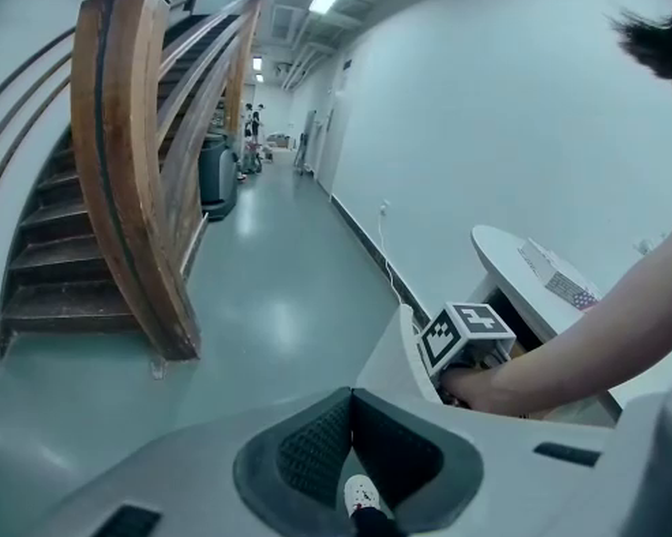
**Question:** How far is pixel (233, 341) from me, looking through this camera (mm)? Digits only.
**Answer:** 844

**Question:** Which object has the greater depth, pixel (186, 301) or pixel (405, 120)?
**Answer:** pixel (405, 120)

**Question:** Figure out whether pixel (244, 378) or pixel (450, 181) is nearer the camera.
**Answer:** pixel (244, 378)

